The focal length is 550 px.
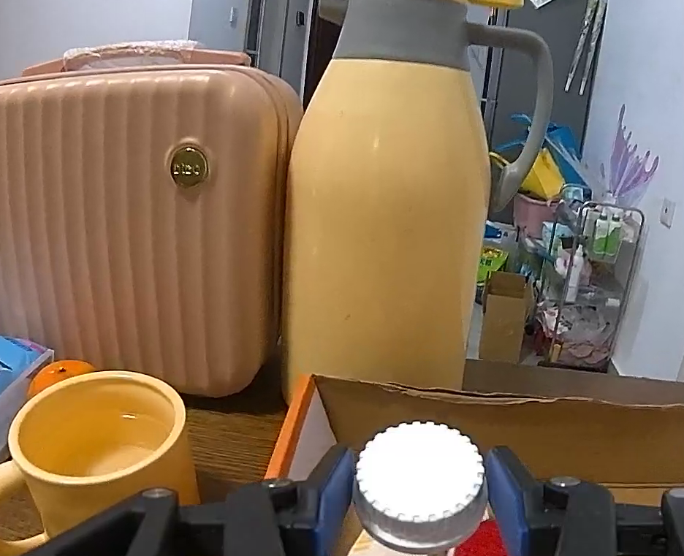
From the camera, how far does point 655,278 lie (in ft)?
5.286

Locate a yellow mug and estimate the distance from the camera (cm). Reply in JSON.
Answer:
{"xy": [96, 459], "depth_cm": 28.5}

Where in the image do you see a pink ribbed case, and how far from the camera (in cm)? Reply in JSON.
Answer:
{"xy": [104, 218], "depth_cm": 34.5}

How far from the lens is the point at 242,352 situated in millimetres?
374

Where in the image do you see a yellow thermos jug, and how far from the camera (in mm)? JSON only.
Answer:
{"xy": [389, 218], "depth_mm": 329}

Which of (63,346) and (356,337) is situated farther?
(63,346)

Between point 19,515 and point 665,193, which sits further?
point 665,193

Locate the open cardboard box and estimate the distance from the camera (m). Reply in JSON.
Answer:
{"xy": [542, 423], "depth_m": 0.308}

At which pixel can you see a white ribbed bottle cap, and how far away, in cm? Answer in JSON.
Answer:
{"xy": [419, 481], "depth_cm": 12.9}

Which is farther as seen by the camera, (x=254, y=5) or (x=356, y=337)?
(x=254, y=5)

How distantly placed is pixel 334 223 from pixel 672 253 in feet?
5.156

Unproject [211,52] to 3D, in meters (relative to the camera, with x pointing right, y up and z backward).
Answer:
(-0.104, 0.173, -0.390)

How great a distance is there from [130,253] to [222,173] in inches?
3.43

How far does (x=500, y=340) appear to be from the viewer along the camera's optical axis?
80.31 inches

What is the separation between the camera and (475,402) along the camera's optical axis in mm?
308

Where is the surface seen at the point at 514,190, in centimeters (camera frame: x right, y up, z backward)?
(11.6, 6.1, -35.7)

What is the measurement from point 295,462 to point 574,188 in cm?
211.4

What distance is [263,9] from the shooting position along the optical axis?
3.657m

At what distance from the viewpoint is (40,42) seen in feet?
8.063

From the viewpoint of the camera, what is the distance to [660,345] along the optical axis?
4.955 feet

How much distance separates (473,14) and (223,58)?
18.7 centimetres

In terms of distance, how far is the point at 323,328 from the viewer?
0.360 metres
